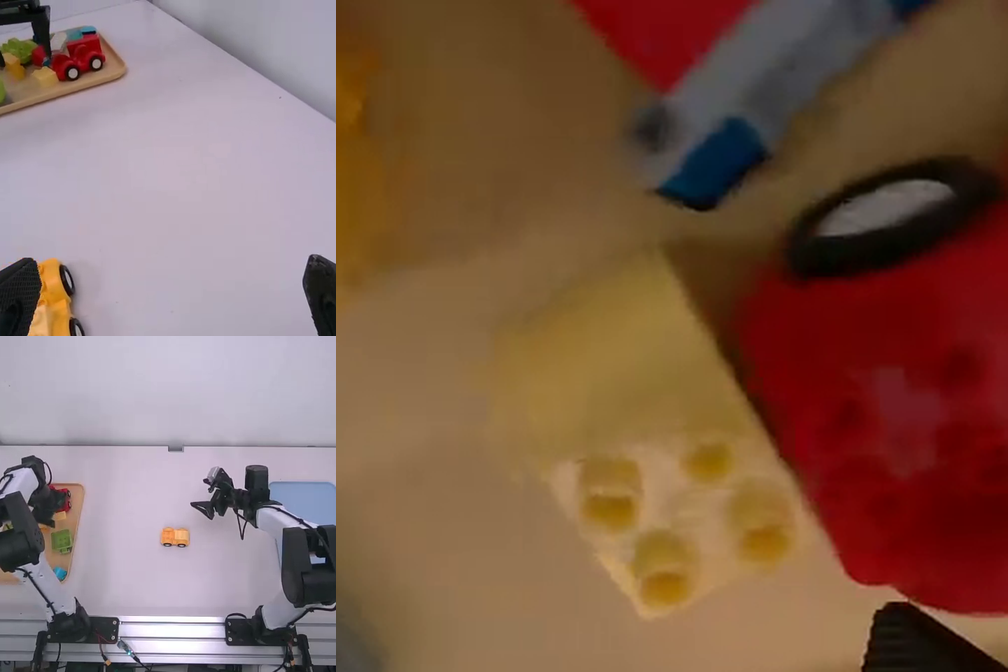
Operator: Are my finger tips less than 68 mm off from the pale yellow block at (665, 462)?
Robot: yes
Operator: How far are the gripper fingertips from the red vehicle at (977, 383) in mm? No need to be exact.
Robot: Straight-line range from the fingertips to the red vehicle at (977, 383): 62 mm.
